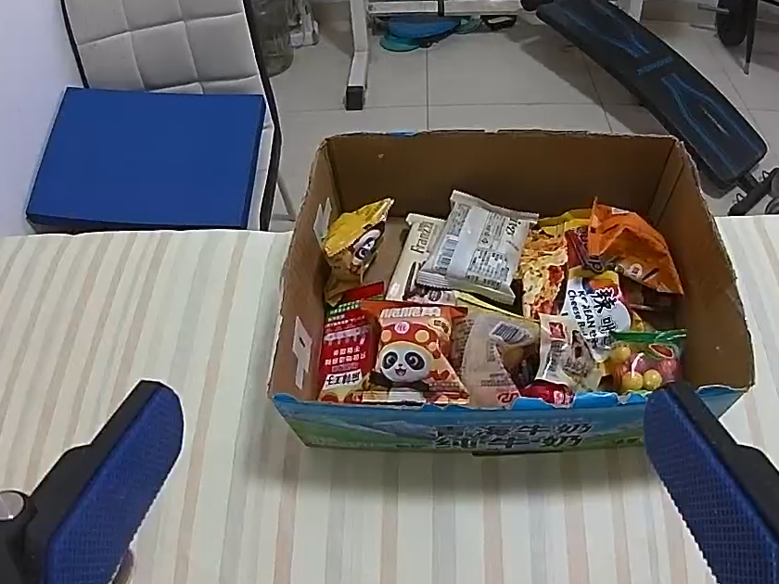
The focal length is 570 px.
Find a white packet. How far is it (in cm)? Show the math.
Pixel: (476, 252)
Opposite edges: (437, 237), (519, 260)
Span in the image = √((519 − 437)² + (260 − 237)²) = 85 px
Actual span ≈ 7.0 cm
Distance from the camera = focal length × actual span ÷ span in the image = 570 × 7.0 ÷ 85 = 46.9 cm
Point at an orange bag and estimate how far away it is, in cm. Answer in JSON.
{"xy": [625, 244], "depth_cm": 43.6}
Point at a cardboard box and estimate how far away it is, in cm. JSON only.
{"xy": [542, 172], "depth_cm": 50.3}
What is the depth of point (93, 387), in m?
0.45
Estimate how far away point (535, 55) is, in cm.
191.6
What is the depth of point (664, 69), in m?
1.56
